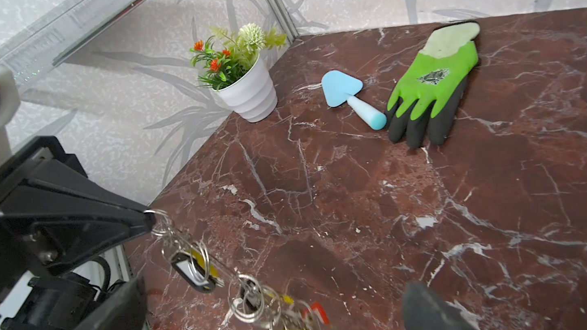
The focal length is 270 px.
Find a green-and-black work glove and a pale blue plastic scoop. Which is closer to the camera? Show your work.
Green-and-black work glove: pixel (428, 91), depth: about 40.6 cm
Pale blue plastic scoop: pixel (341, 86), depth: about 53.3 cm
Comparison: 40.6 < 53.3
Answer: green-and-black work glove
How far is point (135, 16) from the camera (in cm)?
65.4
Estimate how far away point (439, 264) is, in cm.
28.0
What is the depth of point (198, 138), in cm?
80.7
